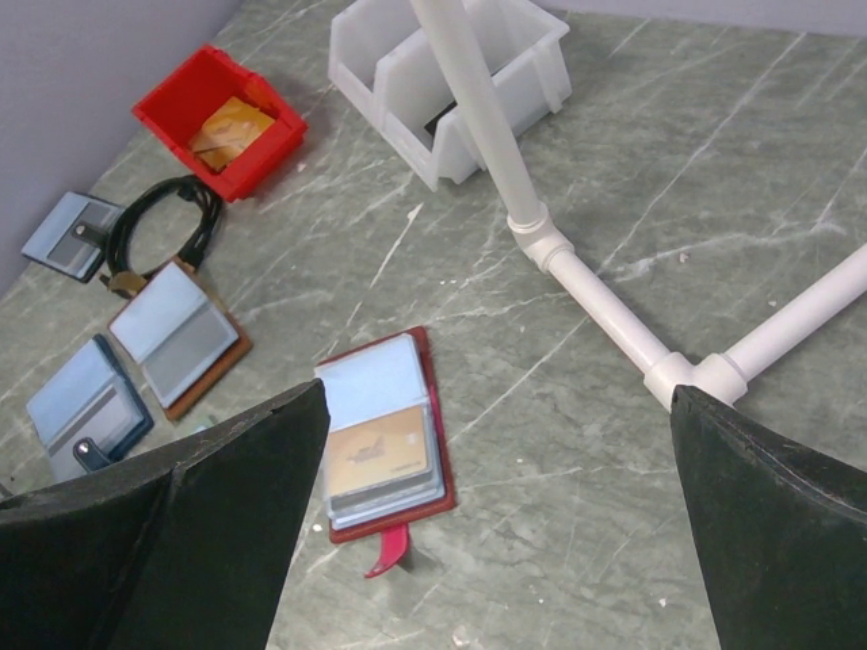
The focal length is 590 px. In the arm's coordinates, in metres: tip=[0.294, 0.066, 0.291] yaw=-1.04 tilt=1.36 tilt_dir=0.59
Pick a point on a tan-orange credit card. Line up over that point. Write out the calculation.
Tan-orange credit card: pixel (378, 450)
Where the gripper would land: (640, 540)
Gap right in the image ≈ -0.194 m
Gap up in the image ≈ 0.072 m
Image right, in the arm's axes = (cos(yaw), sin(yaw)) = (cos(-1.04), sin(-1.04)) = (0.506, -0.862)
Image up, in the arm's axes = (-sin(yaw), cos(yaw)) = (0.862, 0.506)
Move = gap right × image right + gap up × image up = -0.194 × (0.506, -0.862) + 0.072 × (0.862, 0.506) = (-0.036, 0.204) m
New position = tip + move = (0.294, 0.066) + (-0.036, 0.204) = (0.258, 0.270) m
Distance to move = √((-0.036)² + 0.204²) = 0.207 m
Lined up to begin with (within 0.02 m)? 0.207 ≥ 0.02, so no
